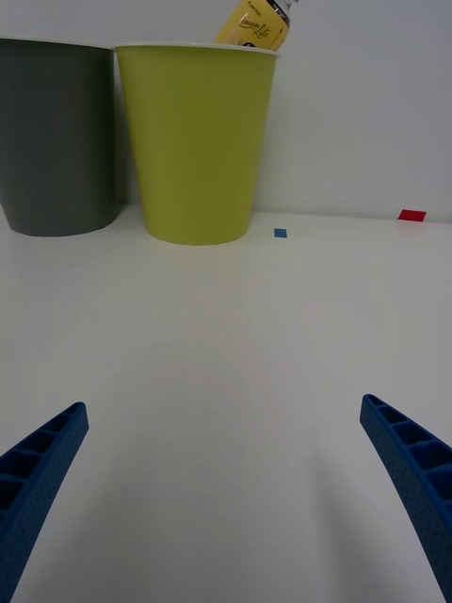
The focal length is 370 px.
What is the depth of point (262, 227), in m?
0.586
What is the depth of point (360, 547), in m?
0.185
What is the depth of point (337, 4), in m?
0.499
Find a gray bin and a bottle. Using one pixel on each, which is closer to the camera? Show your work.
Gray bin: pixel (56, 154), depth ≈ 46.1 cm
Bottle: pixel (258, 24), depth ≈ 39.6 cm
Depths: 39.6 < 46.1
Closer: bottle
